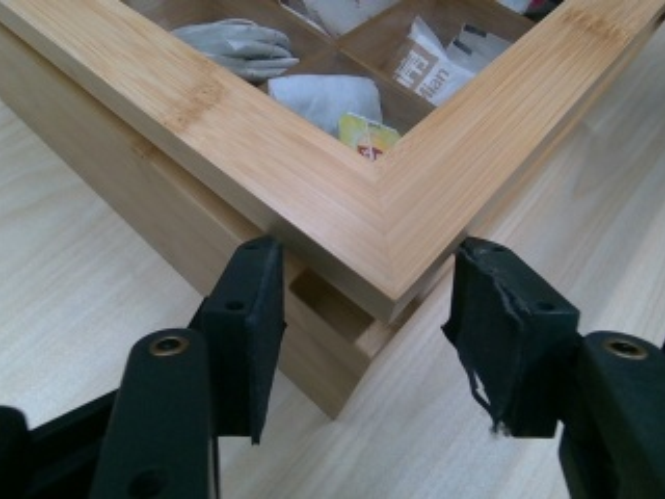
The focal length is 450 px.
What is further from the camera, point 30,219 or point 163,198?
point 30,219

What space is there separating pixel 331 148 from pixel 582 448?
0.070m

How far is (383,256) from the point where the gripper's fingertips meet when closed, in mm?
29

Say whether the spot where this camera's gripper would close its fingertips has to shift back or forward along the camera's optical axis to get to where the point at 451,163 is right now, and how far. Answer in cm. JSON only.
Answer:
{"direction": "back", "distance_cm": 1.7}

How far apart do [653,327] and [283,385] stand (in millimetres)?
166

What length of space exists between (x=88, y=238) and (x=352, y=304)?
149 mm

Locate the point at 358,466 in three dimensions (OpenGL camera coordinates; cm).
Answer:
(0.9, -7.7, -15.9)

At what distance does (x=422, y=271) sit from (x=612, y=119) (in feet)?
0.837

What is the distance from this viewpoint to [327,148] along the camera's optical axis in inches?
3.75

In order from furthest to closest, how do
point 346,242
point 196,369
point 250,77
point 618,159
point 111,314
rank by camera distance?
point 618,159
point 111,314
point 250,77
point 346,242
point 196,369

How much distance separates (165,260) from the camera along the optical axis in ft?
0.630

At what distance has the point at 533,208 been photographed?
229mm

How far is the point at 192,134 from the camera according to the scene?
0.310ft

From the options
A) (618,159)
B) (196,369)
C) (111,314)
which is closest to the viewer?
(196,369)

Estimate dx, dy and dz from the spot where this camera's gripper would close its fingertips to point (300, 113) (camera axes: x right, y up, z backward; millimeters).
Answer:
(-19, 49, -25)

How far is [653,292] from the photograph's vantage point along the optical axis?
210 mm

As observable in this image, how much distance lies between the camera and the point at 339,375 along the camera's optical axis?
121 millimetres

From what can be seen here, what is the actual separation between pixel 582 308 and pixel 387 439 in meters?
0.109

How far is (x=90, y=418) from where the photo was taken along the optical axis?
0.210ft

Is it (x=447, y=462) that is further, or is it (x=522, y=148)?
(x=447, y=462)

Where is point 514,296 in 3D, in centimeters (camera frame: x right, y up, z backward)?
(3.1, -0.8, -7.7)

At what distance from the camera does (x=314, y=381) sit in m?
0.148

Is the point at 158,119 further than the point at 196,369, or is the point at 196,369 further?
the point at 158,119

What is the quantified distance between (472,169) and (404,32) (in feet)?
0.379

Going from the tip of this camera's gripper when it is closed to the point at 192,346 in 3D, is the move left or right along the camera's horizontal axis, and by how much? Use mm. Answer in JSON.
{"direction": "left", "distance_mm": 31}

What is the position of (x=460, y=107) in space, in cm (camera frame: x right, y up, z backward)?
(3.0, 3.3, -10.6)

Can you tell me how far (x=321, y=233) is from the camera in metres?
0.086
